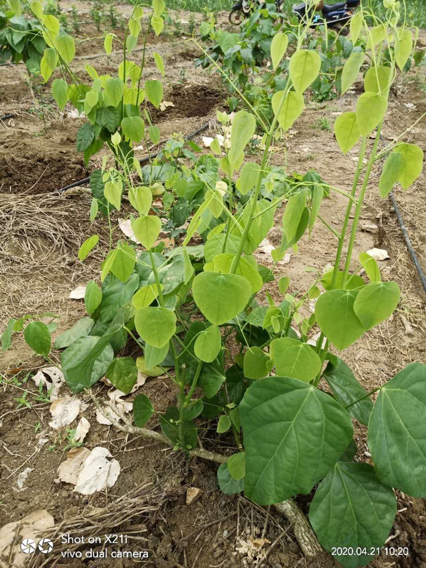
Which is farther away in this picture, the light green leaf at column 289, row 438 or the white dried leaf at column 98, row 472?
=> That would be the white dried leaf.
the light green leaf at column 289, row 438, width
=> Close to 5.7 in.
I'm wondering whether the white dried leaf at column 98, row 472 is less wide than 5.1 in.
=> yep
